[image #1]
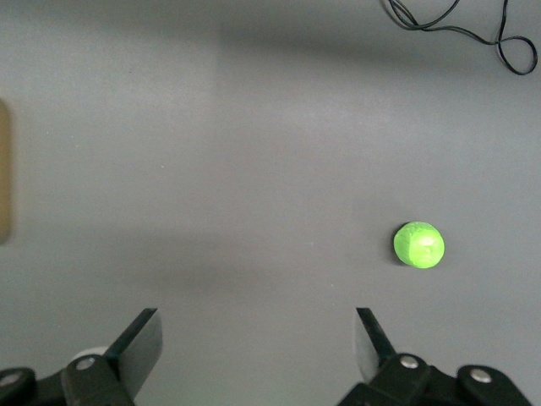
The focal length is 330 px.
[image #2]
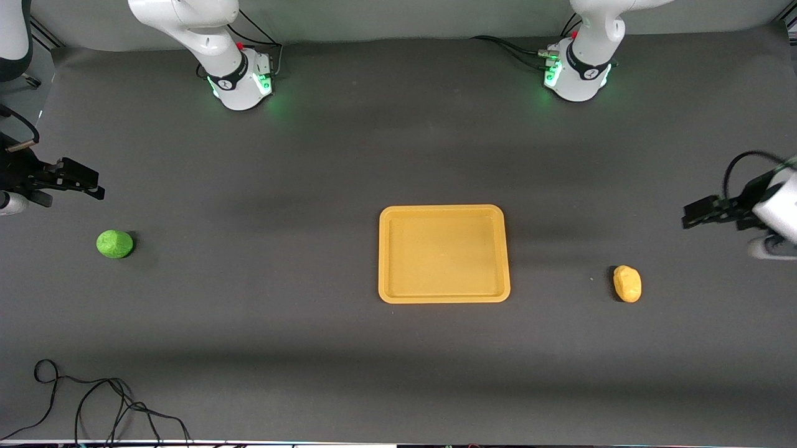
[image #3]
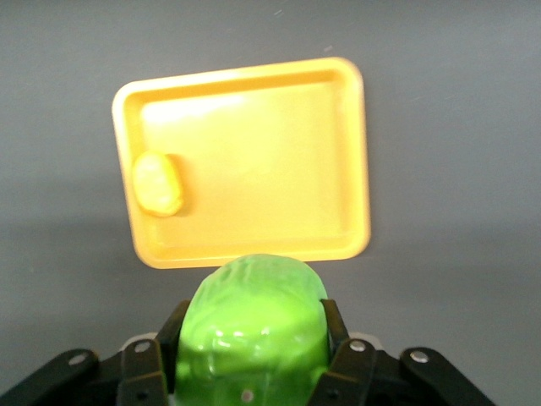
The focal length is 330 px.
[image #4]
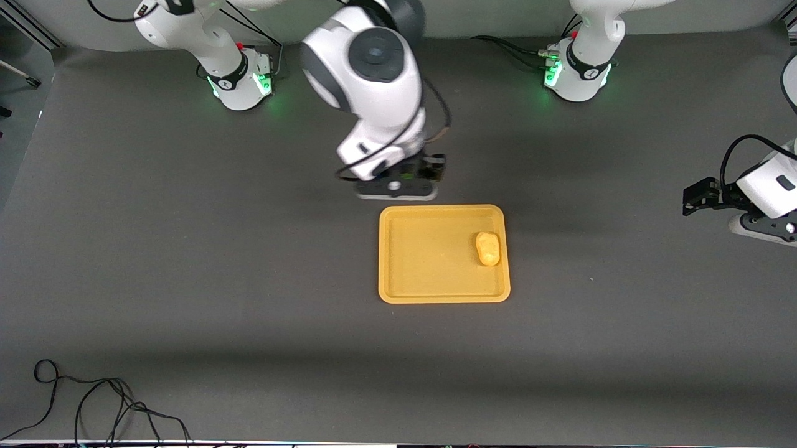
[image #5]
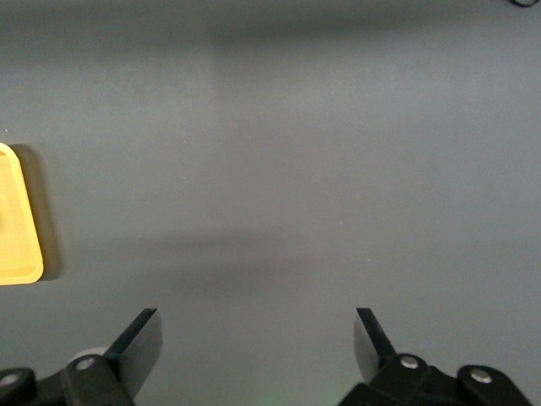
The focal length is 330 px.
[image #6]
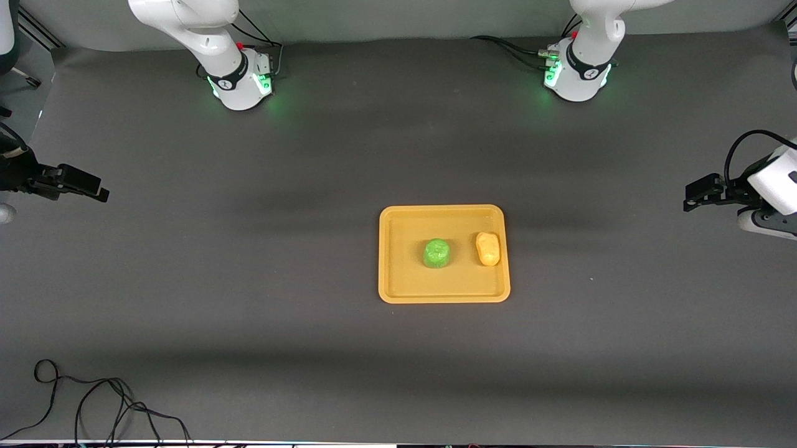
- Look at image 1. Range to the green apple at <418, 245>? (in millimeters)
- 506 mm
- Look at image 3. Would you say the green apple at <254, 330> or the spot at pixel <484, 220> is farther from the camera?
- The spot at pixel <484, 220>
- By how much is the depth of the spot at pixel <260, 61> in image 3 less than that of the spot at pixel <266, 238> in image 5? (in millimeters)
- 160 mm
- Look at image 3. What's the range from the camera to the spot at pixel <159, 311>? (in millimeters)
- 513 mm
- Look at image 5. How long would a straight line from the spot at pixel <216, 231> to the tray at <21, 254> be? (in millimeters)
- 389 mm
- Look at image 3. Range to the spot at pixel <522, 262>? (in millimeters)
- 456 mm
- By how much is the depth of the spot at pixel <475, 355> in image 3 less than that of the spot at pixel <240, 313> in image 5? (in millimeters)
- 146 mm
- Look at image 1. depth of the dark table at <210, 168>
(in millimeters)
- 561 mm
